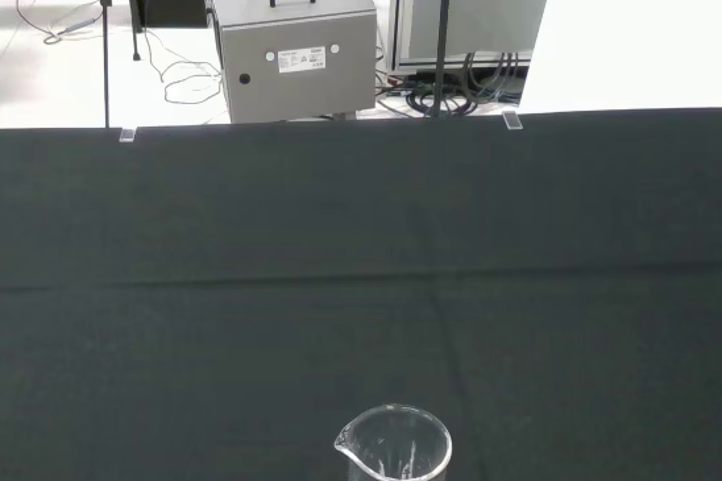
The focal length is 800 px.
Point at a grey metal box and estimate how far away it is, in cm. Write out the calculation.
Position in the image: (298, 53)
Endpoints: (221, 61), (374, 50)
Size in pixels = √((374 - 221)² + (61 - 50)²) = 153 px
True size ≈ 39.2 cm
Distance = focal length × true size / size in pixels = 800 × 39.2 / 153 = 205.0 cm
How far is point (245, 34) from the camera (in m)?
2.004
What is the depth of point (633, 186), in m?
0.938
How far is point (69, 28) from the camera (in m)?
2.979
